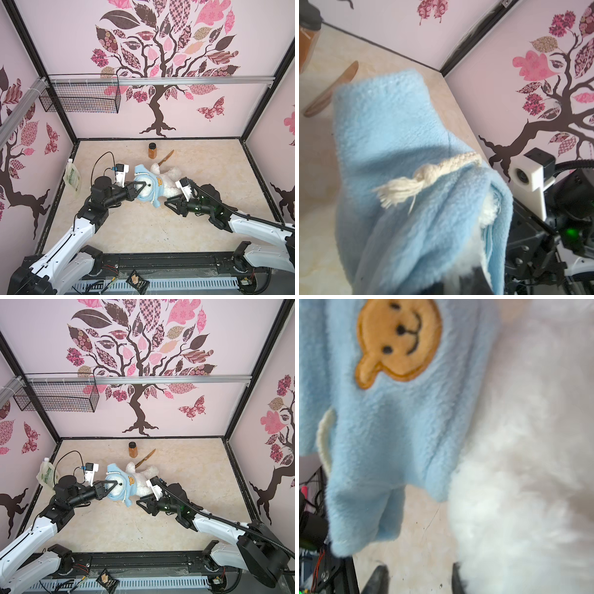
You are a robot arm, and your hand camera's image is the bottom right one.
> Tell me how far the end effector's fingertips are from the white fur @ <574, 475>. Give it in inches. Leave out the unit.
2.9
